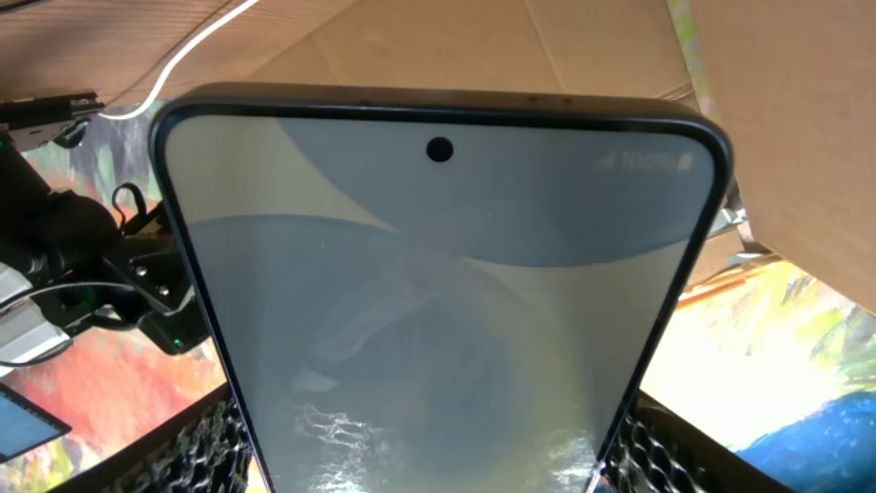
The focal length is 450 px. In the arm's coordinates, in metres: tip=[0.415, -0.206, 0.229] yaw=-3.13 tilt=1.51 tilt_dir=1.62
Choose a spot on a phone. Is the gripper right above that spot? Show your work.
Phone: at (442, 238)
Where the gripper would land: (434, 404)
Error right in the image ≈ 0.023 m
Error up in the image ≈ 0.015 m
Image right, in the arm's axes = (cos(yaw), sin(yaw)) = (cos(-3.13), sin(-3.13)) = (-1.000, -0.012)
Image up, in the arm's axes = (-sin(yaw), cos(yaw)) = (0.012, -1.000)
Move = error right * image right + error up * image up = 0.023 * (-1.000, -0.012) + 0.015 * (0.012, -1.000) = (-0.023, -0.015) m
Goal = tip + move = (0.415, -0.206) + (-0.023, -0.015) = (0.392, -0.221) m
Distance to move = sqrt((-0.023)^2 + (-0.015)^2) = 0.027 m
Lined up (within 0.02 m)? 0.027 >= 0.02, so no
